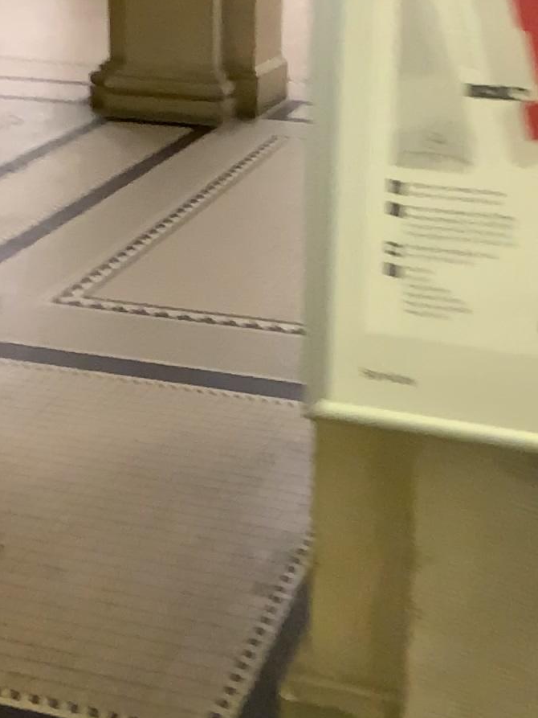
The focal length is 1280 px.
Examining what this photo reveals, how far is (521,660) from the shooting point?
1740mm

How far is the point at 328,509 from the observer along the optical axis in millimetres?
1914

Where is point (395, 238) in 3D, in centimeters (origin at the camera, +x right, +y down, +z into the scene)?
(12, -12, 125)

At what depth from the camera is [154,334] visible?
4062 millimetres

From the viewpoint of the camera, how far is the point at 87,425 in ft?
11.4

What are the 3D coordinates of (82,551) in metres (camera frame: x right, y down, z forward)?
(-0.41, 0.42, 2.89)

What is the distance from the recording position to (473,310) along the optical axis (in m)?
1.25

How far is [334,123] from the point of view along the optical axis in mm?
1235

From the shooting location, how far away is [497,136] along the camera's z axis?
3.86 ft

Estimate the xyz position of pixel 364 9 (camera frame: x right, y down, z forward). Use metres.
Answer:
(0.09, -0.33, 1.18)

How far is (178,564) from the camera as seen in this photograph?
9.35 ft

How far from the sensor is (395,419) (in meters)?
1.32
